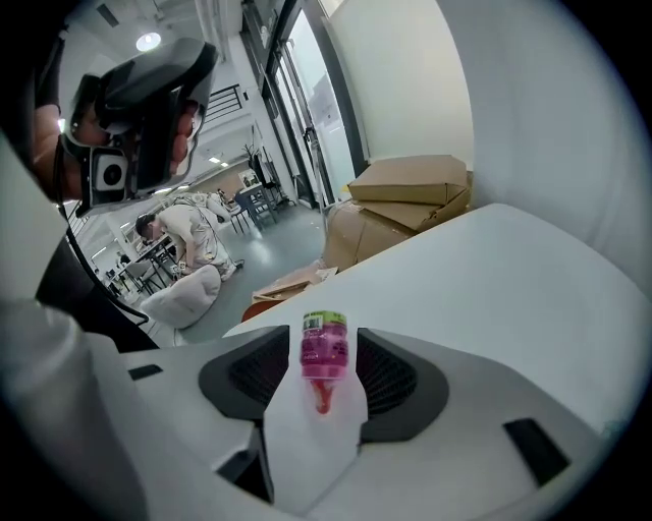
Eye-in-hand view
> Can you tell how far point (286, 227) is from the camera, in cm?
263.6 centimeters
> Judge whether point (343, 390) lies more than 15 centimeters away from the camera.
no
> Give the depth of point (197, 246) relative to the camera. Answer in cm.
135.3 centimeters
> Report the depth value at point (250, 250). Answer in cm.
230.6 centimeters
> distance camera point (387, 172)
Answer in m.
0.377 meters
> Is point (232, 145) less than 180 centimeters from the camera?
no
